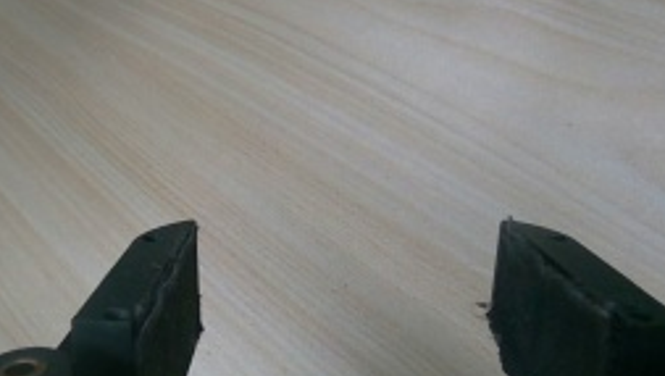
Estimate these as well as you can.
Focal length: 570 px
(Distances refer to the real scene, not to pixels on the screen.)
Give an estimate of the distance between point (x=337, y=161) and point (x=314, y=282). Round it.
4cm
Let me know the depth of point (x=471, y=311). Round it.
Around 16cm.
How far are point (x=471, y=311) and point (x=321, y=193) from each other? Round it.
The distance is about 6cm.
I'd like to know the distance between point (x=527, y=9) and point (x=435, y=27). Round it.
That's roughly 3cm.
